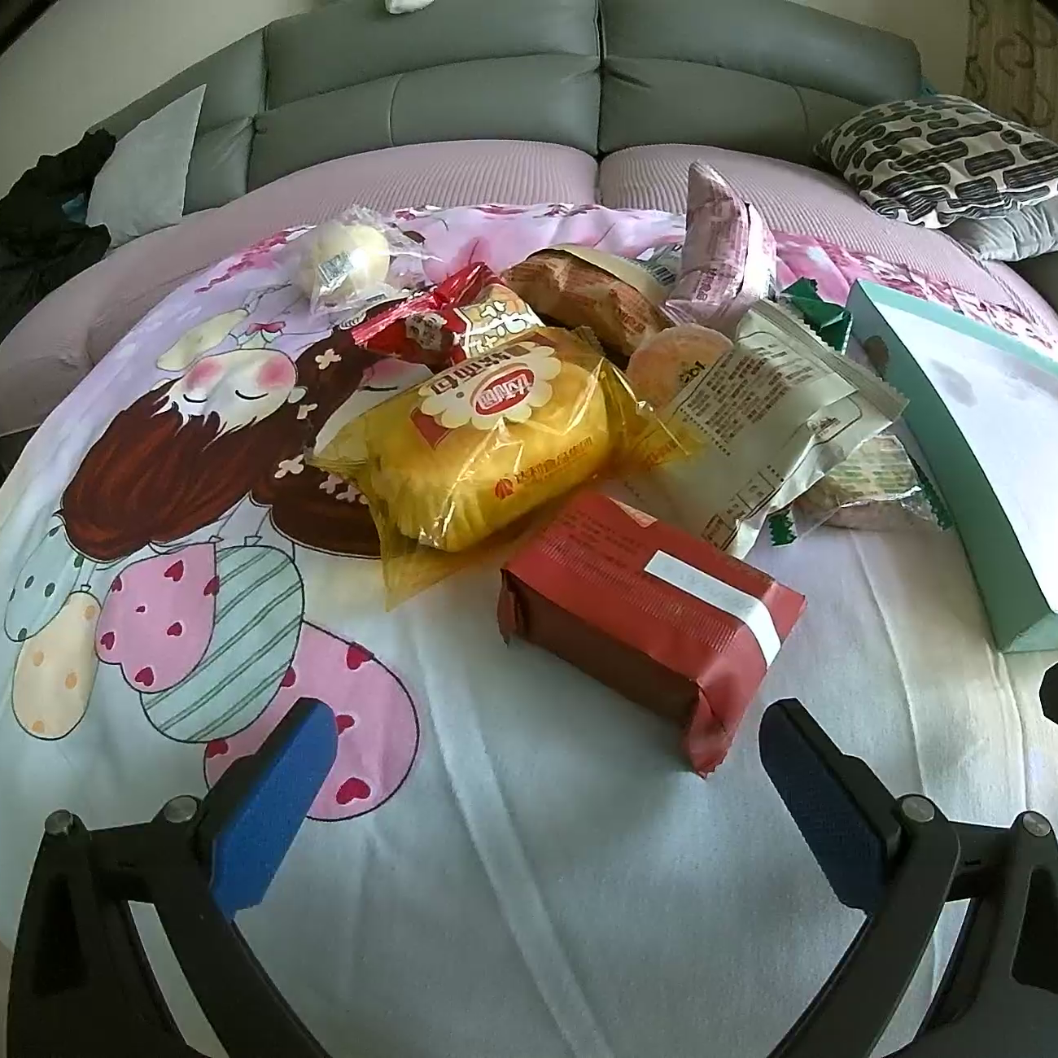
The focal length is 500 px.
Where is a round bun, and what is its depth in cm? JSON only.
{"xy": [345, 260], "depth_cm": 21.4}
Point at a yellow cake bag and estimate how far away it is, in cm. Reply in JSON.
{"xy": [478, 452], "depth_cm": 12.7}
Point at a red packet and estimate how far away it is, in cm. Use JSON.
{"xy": [646, 622], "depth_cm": 11.5}
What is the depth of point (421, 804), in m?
0.111
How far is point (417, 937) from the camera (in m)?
0.091
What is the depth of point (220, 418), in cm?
19.7
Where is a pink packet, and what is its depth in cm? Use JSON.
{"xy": [718, 236], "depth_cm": 17.4}
